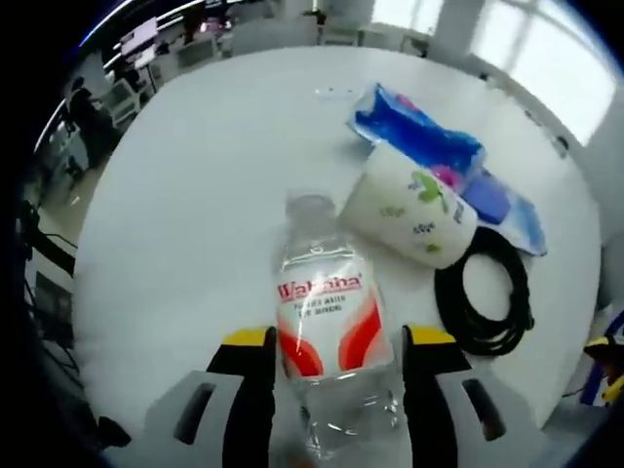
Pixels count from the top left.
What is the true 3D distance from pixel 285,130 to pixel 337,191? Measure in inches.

4.7

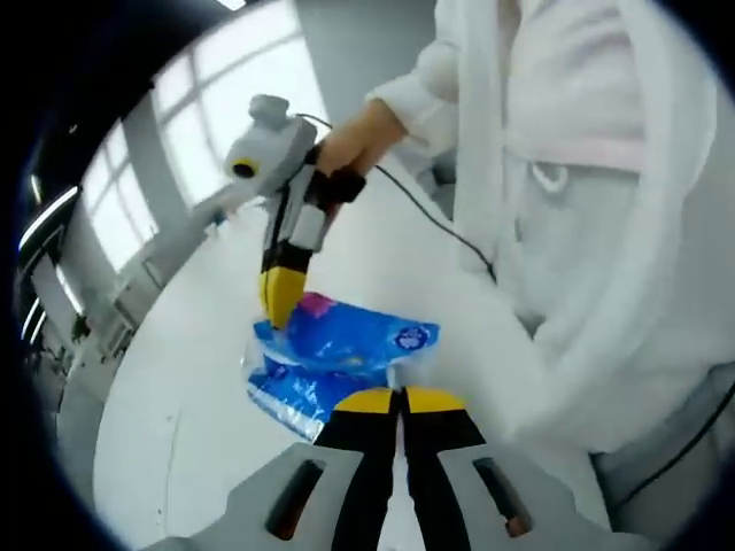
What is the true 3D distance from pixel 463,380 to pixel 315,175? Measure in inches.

9.9

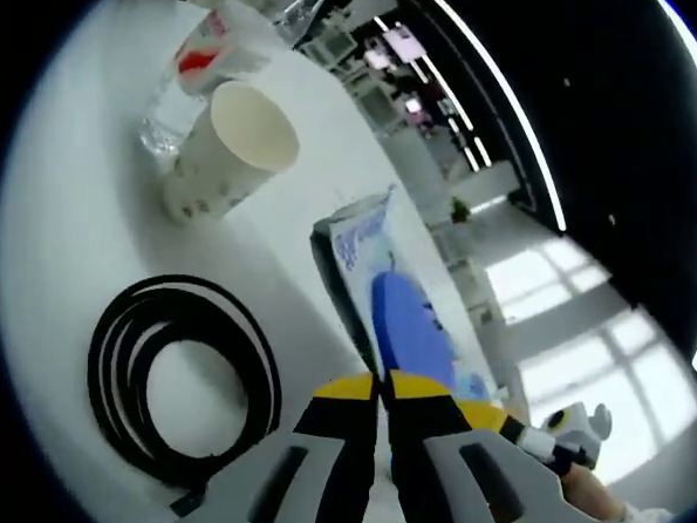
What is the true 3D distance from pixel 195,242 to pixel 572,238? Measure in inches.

193.7

